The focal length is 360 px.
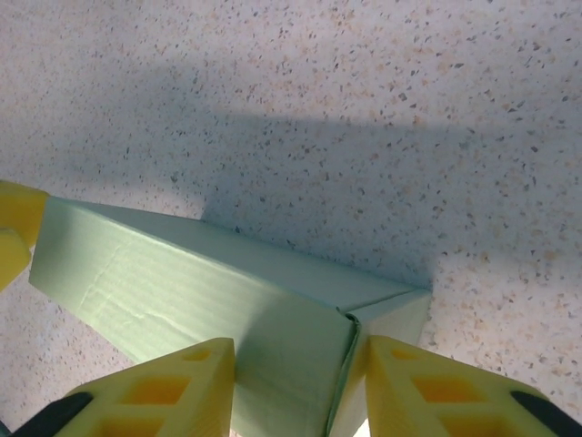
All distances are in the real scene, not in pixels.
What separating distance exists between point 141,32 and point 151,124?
3.33 inches

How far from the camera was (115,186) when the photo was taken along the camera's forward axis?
298mm

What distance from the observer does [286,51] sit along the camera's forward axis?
0.220 meters

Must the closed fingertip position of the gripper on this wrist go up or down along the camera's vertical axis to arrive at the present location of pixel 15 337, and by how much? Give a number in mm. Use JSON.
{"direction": "down", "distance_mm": 85}

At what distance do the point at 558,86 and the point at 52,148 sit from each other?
1.354ft

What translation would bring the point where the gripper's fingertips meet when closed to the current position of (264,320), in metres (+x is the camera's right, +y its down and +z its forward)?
(-0.009, -0.009, 0.001)

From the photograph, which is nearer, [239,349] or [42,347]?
[239,349]

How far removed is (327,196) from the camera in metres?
0.198

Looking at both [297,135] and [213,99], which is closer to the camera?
[297,135]

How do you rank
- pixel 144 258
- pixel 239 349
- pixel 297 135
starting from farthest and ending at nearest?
pixel 297 135 → pixel 144 258 → pixel 239 349

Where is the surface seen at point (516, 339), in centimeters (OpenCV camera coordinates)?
(9.5, 4.9, 14.9)

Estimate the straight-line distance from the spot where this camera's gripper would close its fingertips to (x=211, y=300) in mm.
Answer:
30

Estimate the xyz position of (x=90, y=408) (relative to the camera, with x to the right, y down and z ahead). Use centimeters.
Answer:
(-3.4, 3.2, 6.0)

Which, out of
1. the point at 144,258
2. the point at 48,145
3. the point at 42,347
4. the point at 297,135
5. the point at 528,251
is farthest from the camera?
the point at 48,145

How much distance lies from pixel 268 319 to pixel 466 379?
0.155 ft

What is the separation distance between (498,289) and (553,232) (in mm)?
32

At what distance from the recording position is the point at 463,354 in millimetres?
159

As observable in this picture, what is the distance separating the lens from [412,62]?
0.180 m

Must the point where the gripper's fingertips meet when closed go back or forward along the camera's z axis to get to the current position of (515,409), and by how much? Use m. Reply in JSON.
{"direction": "back", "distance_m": 0.035}

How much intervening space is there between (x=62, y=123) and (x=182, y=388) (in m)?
0.372

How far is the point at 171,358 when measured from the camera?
0.078m

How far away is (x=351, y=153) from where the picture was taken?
193mm

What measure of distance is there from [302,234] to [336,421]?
127 millimetres

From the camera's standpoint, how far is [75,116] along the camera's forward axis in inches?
13.33

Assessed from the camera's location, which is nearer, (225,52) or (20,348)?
(225,52)

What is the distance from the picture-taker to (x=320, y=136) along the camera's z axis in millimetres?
203

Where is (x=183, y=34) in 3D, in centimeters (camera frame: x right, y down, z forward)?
(-8.3, -14.3, 26.9)
